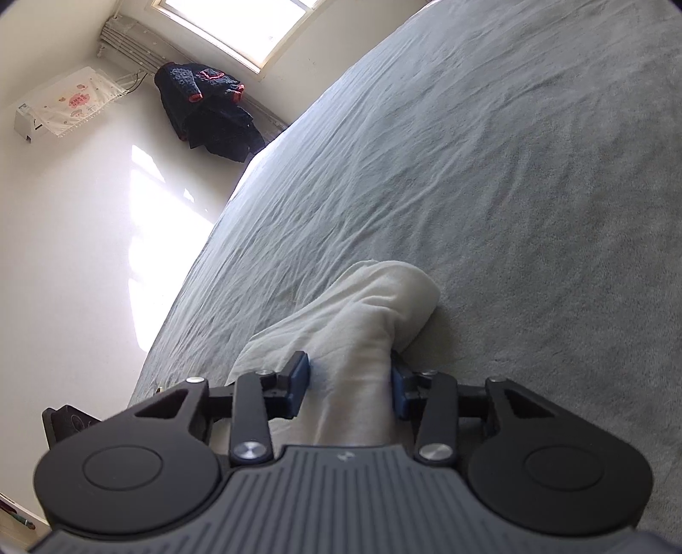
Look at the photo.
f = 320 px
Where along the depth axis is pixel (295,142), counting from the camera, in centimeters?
102 centimeters
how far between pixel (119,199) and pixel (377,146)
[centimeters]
207 centimeters
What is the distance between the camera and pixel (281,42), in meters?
1.98 meters
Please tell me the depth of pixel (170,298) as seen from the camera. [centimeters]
178 centimeters
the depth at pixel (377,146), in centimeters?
39 centimeters
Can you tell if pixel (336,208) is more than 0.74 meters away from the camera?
no
